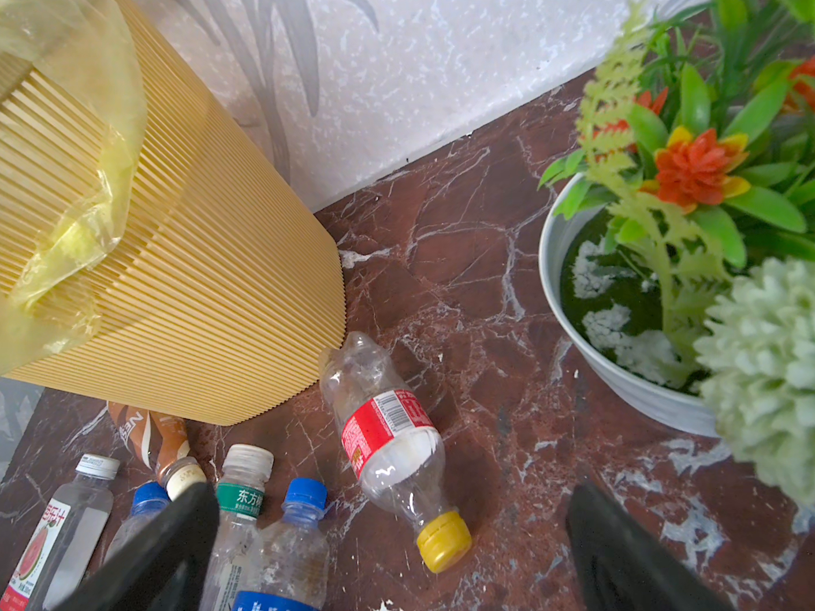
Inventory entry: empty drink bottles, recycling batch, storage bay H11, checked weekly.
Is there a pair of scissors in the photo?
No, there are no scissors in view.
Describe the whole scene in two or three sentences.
Several plastic bottles lie on a dark reddish-brown surface with pale veins, beside a yellow ribbed container that has a thin plastic bag over its edge. On the right is a white pot holding green leaves with orange and pale flowers. Two dark, blurry gripper fingers reach in from the bottom, and a pale wall with a grey leaf pattern is behind.
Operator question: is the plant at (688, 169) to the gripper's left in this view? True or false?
false
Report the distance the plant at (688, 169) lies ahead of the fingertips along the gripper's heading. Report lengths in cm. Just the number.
6.2
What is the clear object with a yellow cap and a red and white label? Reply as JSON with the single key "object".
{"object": "plastic bottle"}
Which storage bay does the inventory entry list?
The entry lists storage bay H11.
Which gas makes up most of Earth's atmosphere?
Nitrogen makes up most of Earth's atmosphere.
